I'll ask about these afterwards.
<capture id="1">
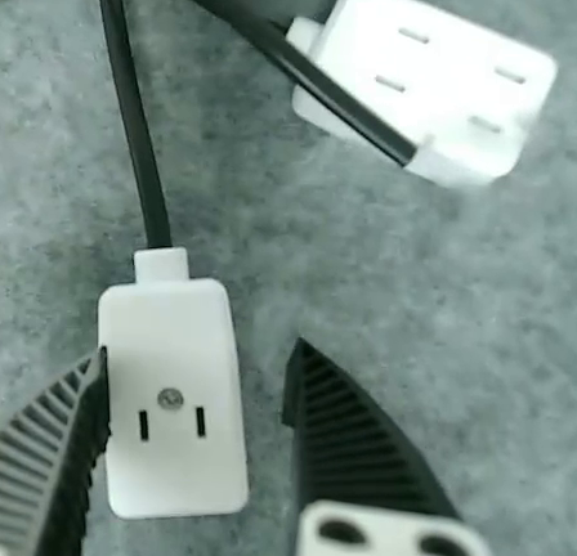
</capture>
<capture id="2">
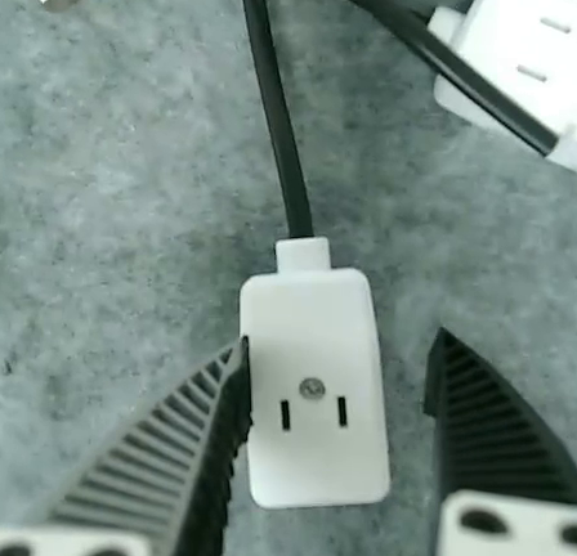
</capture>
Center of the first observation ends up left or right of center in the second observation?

right

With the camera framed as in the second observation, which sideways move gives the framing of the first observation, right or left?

right

